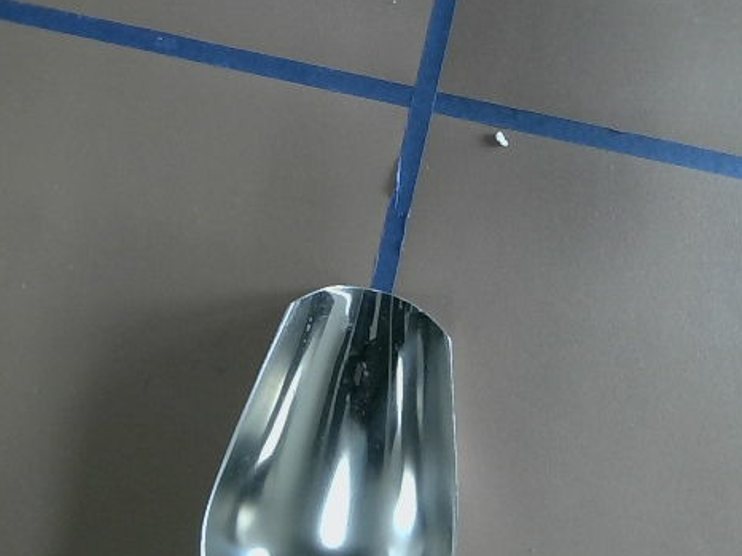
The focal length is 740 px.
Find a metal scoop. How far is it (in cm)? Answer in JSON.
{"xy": [328, 518], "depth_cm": 30.0}
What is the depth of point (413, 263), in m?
0.331
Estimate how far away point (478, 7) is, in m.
0.339
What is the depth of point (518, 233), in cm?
33.3
